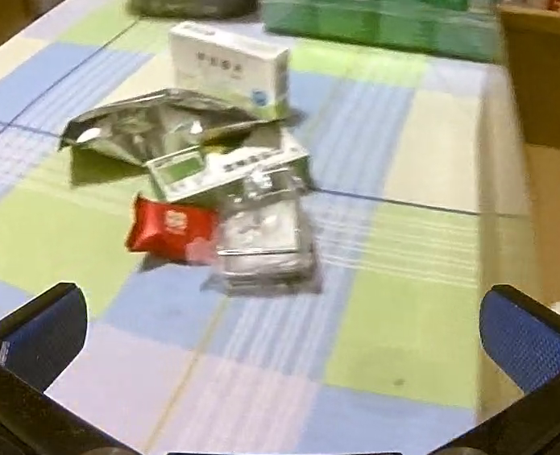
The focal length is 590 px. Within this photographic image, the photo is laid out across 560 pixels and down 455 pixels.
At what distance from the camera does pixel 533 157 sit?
477 millimetres

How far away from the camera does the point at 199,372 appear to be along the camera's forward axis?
1.124 ft

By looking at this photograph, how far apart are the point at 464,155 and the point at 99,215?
30.0cm

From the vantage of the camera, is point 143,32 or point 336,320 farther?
point 143,32

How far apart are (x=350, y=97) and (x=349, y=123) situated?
4.3 cm

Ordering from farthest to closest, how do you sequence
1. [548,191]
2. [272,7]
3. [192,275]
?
[272,7] → [548,191] → [192,275]

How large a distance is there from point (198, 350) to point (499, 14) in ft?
1.063

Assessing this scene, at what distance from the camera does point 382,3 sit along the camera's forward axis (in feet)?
1.937

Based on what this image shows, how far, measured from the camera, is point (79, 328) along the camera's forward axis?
11.6 cm

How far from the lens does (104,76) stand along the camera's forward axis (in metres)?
0.596

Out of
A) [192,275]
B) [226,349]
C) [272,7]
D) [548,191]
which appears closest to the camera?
[226,349]

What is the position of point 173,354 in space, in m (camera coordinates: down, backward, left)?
(0.076, -0.351, 0.063)

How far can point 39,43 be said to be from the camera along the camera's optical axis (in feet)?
2.157

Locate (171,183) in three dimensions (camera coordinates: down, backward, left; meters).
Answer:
(-0.031, -0.429, 0.078)

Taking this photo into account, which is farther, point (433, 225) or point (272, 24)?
point (272, 24)

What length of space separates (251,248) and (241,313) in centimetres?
4.2

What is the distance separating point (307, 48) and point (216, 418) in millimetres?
438

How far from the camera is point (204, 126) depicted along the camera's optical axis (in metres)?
0.458

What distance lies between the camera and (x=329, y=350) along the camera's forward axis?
1.165 ft

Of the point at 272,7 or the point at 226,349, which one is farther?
the point at 272,7

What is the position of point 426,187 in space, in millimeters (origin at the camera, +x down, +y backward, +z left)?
(-30, -463, -114)

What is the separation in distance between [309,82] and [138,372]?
13.71 inches

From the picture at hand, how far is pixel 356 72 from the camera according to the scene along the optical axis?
23.32 inches
